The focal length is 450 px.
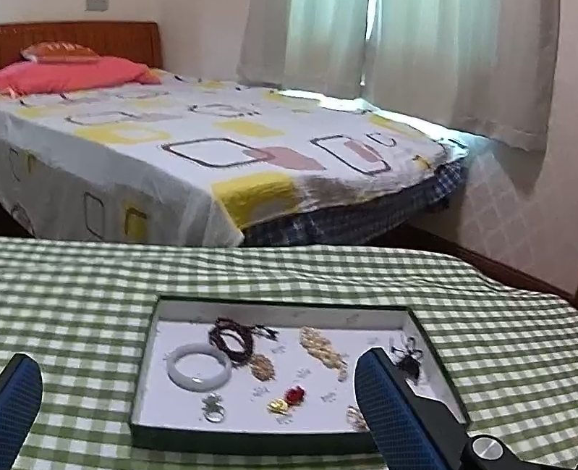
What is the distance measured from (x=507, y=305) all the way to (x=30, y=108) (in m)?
1.677

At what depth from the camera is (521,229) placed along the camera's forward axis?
178.6 centimetres

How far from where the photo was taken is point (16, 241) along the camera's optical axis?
678 mm

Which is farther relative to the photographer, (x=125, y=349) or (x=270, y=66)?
(x=270, y=66)

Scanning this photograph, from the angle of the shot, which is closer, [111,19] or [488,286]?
[488,286]

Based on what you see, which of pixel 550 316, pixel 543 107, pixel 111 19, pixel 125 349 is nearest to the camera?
pixel 125 349

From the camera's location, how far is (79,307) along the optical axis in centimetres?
51.8

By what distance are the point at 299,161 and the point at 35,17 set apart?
2.144 m

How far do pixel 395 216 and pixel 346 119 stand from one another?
0.526 m

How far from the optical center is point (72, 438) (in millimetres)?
336

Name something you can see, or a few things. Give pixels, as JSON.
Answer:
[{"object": "bangle", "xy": [199, 368]}]

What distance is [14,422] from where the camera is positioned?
0.082 metres

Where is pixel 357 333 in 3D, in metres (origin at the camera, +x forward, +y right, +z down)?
(0.560, 0.090, 0.125)

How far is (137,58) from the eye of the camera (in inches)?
107.32

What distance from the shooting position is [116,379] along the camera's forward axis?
418 mm

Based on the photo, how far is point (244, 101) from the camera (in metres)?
1.884

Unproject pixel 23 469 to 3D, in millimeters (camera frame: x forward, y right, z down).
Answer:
(288, -215, 203)

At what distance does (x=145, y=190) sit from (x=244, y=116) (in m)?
0.733
